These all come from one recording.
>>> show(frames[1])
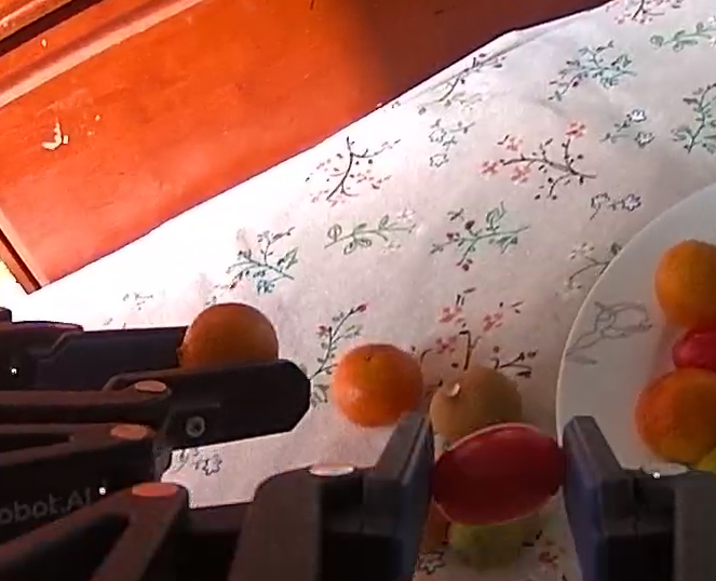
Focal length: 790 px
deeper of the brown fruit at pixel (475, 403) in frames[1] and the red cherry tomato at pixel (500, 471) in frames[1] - The brown fruit.
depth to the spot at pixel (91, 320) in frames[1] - 16 in.
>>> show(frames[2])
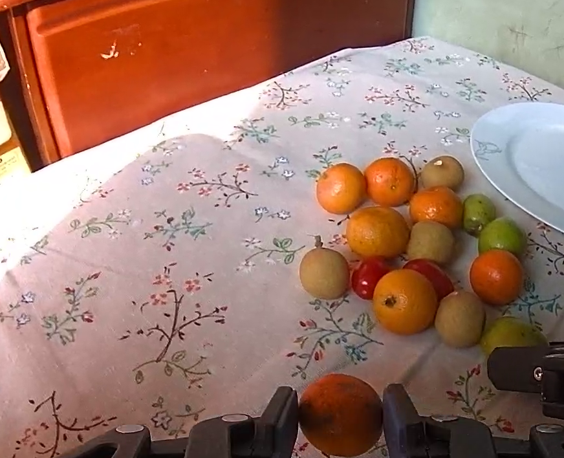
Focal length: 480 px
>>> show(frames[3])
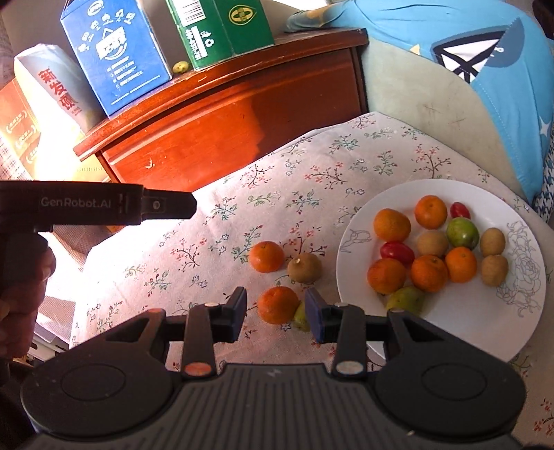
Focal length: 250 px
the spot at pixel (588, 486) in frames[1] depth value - 4 in.
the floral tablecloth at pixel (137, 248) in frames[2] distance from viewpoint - 11 in.
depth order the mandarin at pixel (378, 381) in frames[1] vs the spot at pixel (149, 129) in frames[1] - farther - The spot at pixel (149, 129) in frames[1].
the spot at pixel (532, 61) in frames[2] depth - 18 in.
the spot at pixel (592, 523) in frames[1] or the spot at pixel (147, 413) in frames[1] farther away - The spot at pixel (147, 413) in frames[1].
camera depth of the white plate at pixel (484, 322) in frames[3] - 6 in.
